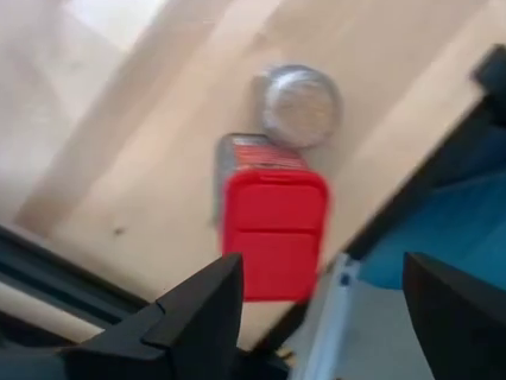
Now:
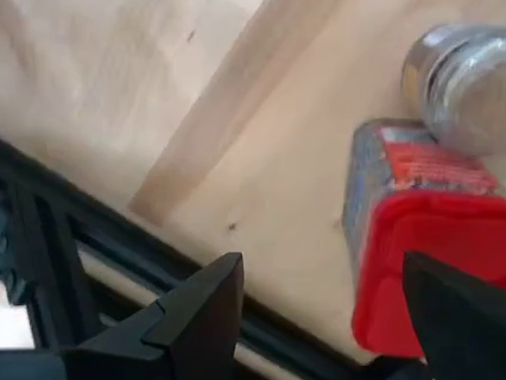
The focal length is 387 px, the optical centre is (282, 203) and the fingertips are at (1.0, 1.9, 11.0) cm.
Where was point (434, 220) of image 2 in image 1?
[265, 188]
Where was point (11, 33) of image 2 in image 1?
out of view
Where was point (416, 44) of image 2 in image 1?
[254, 78]
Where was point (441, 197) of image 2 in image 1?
[266, 171]
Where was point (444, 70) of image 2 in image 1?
[267, 90]
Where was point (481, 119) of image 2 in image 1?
[291, 122]
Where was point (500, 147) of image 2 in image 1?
[307, 142]
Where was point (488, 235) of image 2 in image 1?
[301, 196]
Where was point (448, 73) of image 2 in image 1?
[269, 91]
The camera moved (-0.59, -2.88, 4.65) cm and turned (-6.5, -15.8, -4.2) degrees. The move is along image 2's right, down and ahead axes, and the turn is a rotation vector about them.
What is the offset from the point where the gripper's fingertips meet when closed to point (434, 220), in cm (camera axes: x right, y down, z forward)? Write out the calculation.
In image 1: (265, 188)
Lens distortion: small
Corrected for the turn = (265, 188) rotated by (6.5, 15.8, 4.2) degrees = (377, 145)
Disparity in y = 145 - 220 = -75 px
Pixels from centre = 145 - 203 = -58 px
Depth = (focal length * move down - pixels from centre * move ahead) / disparity = (387 * (-2.88) - (-58) * 4.65) / (-75) = (-1114.56 - (-269.7)) / (-75) = -844.86 / (-75) = 11.3 cm
Right of the camera = (x - centre x) * depth / focal length = (434 - 282) * 11.3 / 387 = 4.4 cm
Down from the camera = (y - centre y) * depth / focal length = (220 - 203) * 11.3 / 387 = 0.5 cm
Offset = (right, down, depth) - fingertips = (4.4, 0.5, 11.3) - (1.0, 1.9, 11.0) = (3.4, -1.4, 0.3) cm
Between the fingers? maybe
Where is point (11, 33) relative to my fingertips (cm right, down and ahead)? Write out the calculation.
In image 1: out of view, so can't triangulate
Depth by eye ≈ 17.3 cm
Right of the camera ≈ -12.3 cm
Down from the camera ≈ -7.7 cm
Offset = (right, down, depth) - fingertips = (-12.3, -7.7, 17.3) - (1.0, 1.9, 11.0) = (-13.3, -9.6, 6.3) cm
Between the fingers? no
